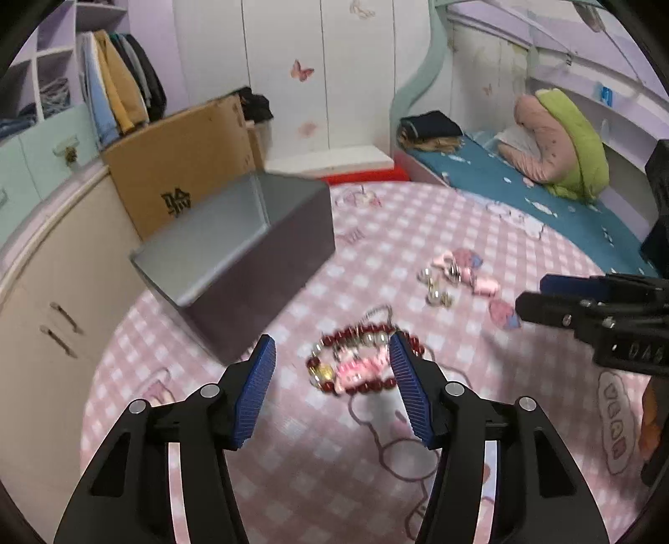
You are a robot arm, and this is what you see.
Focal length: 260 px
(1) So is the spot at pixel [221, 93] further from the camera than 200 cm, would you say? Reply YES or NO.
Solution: NO
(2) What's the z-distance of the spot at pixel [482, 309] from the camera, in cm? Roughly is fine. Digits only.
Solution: 18
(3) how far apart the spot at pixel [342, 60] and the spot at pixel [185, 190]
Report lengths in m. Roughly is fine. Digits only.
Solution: 1.07
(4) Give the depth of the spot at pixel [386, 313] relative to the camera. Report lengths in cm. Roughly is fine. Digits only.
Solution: 18
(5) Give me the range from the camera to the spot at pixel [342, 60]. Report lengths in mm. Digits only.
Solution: 1009
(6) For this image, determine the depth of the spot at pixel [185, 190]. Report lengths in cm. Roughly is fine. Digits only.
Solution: 69
